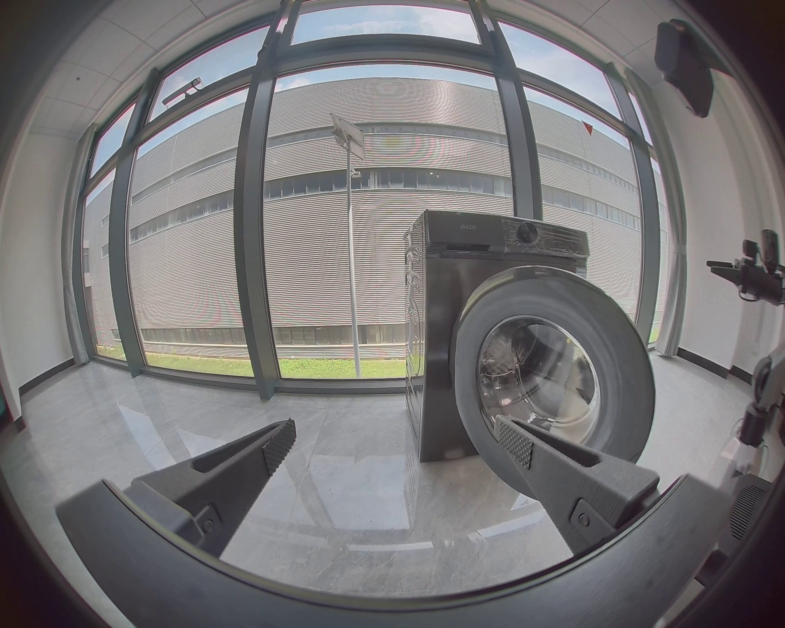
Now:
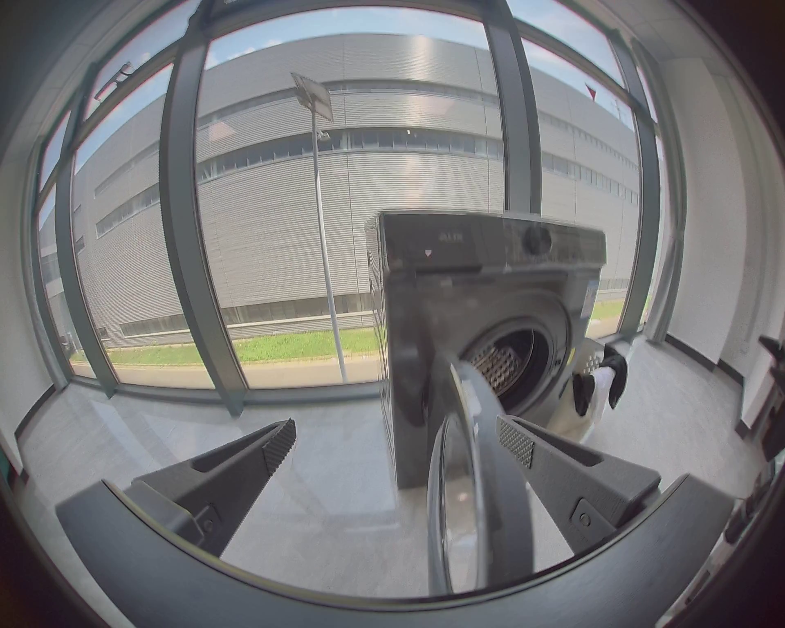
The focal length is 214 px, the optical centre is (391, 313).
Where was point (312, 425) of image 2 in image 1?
[337, 414]
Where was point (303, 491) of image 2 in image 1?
[326, 464]
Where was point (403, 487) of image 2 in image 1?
[425, 461]
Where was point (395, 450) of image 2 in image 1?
[423, 407]
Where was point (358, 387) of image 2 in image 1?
[385, 382]
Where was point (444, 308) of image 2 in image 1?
[465, 274]
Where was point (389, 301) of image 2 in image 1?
[429, 265]
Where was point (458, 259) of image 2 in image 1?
[473, 241]
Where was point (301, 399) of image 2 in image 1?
[329, 391]
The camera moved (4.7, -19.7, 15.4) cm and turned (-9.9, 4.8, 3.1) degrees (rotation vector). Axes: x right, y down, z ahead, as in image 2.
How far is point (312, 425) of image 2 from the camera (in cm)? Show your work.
In image 1: (337, 414)
Lens distortion: too large to triangulate
Depth ≈ 93.3 cm
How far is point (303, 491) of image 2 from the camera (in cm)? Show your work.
In image 1: (326, 464)
Lens distortion: too large to triangulate
Depth ≈ 62.3 cm
